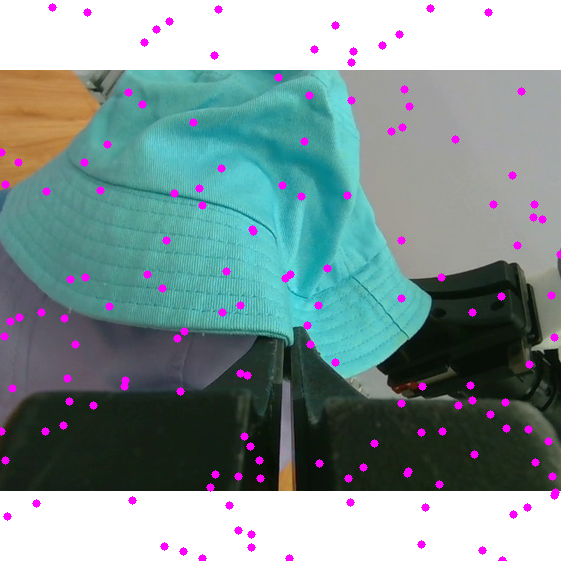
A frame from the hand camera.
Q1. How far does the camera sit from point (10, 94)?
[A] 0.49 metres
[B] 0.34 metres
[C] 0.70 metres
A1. [A] 0.49 metres

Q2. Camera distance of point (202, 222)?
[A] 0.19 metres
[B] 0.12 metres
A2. [B] 0.12 metres

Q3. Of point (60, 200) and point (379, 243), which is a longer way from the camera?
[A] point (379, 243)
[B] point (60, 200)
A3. [A] point (379, 243)

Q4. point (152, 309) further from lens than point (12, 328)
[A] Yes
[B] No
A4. [B] No

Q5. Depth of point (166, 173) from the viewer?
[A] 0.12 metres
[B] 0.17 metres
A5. [A] 0.12 metres

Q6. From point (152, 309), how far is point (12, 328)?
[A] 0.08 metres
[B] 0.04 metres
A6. [A] 0.08 metres

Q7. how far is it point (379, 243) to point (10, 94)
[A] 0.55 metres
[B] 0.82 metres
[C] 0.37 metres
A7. [A] 0.55 metres

